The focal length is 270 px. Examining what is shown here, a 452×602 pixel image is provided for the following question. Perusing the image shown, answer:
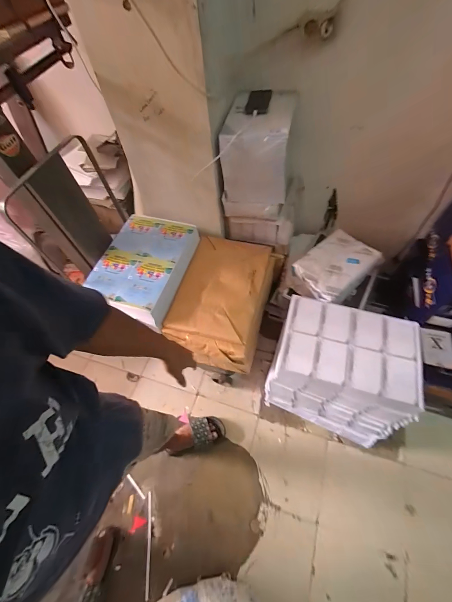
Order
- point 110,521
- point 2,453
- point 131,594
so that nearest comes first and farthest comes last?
point 2,453
point 131,594
point 110,521

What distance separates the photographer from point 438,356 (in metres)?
0.98

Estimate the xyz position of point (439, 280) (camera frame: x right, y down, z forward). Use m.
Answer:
(0.783, -0.075, 0.987)

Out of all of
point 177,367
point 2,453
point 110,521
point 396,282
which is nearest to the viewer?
point 2,453

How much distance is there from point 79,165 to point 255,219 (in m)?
0.88

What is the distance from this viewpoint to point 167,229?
3.755 ft

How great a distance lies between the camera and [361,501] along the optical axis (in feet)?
3.34

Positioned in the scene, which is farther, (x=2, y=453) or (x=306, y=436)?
(x=306, y=436)

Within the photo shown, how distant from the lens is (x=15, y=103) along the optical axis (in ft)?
4.25

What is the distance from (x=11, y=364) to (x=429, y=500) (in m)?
1.40

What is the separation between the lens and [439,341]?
100.2cm

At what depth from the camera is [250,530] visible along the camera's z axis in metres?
0.99

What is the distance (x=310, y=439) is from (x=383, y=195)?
1116 mm

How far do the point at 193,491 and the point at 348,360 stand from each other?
798 mm

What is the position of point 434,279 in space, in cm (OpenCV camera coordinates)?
(78.7, -8.2, 101.7)

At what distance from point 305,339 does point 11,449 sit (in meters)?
0.86

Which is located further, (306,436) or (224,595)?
(306,436)

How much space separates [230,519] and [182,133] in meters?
1.39

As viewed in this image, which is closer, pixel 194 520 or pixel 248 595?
pixel 248 595

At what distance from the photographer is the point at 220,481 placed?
3.568 ft

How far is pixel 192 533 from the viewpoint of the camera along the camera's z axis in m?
1.00

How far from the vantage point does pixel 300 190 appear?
1.25m

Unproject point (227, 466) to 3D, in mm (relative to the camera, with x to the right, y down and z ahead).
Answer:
(6, 685, 1114)
